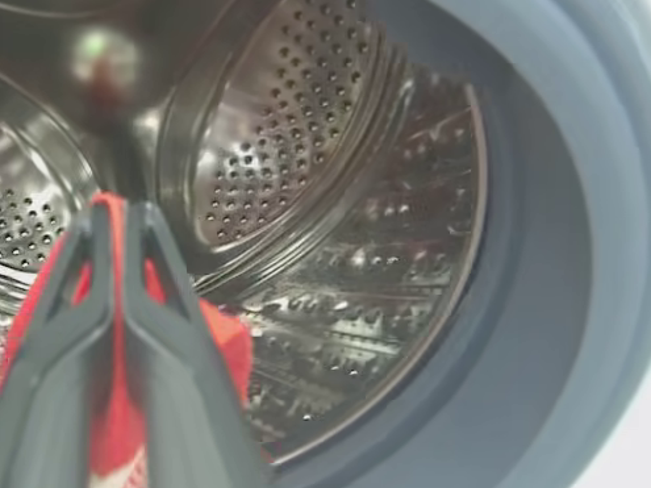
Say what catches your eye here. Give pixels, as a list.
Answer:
- red jersey (115, 412)

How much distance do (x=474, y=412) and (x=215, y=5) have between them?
0.368 m

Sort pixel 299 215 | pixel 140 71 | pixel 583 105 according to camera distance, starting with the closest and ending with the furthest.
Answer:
1. pixel 583 105
2. pixel 140 71
3. pixel 299 215

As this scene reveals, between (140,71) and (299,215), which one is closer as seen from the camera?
(140,71)

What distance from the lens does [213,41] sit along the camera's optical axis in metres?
0.531

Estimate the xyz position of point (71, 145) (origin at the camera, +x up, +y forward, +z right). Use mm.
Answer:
(84, 530, -215)

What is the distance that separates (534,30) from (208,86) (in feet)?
1.361

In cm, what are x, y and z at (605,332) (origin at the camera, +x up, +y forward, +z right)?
(-2.7, 24.2, 8.6)

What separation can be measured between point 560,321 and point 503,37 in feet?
0.379

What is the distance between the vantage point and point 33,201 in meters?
0.539

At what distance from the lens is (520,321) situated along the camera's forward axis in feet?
0.916

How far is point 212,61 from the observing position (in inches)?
21.29

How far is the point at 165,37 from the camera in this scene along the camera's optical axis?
0.515m

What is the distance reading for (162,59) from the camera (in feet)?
1.720

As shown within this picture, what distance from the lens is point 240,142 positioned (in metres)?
0.595

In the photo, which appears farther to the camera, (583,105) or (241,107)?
(241,107)

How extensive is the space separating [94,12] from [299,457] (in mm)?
358

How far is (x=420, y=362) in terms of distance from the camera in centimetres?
33.9
